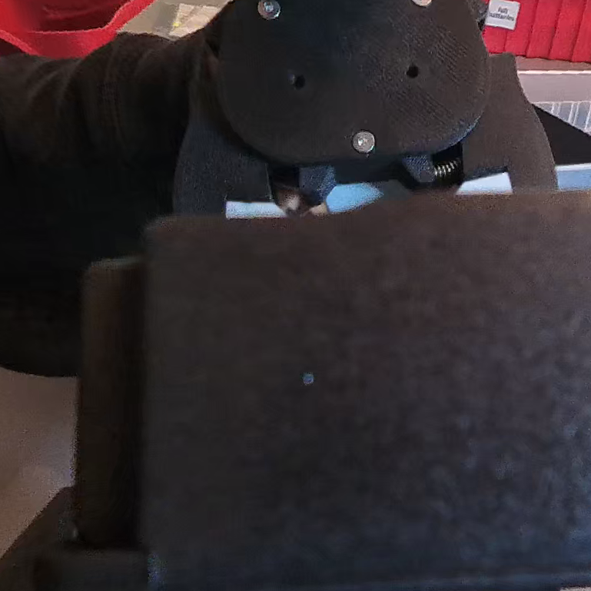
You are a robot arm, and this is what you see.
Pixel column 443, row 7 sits 17.5 centimeters from the camera.
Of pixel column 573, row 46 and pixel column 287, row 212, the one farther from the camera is pixel column 573, row 46.
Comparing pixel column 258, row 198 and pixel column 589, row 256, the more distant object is pixel column 258, row 198.
